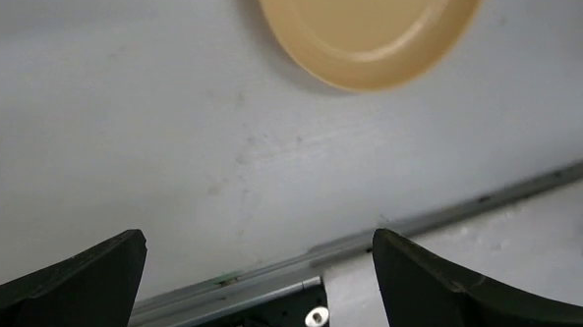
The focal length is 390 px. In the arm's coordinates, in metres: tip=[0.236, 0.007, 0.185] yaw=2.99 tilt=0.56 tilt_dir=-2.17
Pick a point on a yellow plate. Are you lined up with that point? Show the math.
Yellow plate: pixel (365, 21)
Going straight down, the gripper lands at: (206, 135)
Gap right in the image ≈ 0.129 m
Gap up in the image ≈ 0.084 m
Image right, in the arm's axes = (cos(yaw), sin(yaw)) = (cos(2.99), sin(2.99)) = (-0.989, 0.151)
Image up, in the arm's axes = (-sin(yaw), cos(yaw)) = (-0.151, -0.989)
Move = gap right · image right + gap up · image up = 0.129 · (-0.989, 0.151) + 0.084 · (-0.151, -0.989) = (-0.140, -0.064) m
Goal = tip + move = (0.236, 0.007) + (-0.140, -0.064) = (0.096, -0.057) m
Distance to move = √((-0.140)² + (-0.064)²) = 0.154 m
Lined up (within 0.02 m)? 0.154 ≥ 0.02, so no
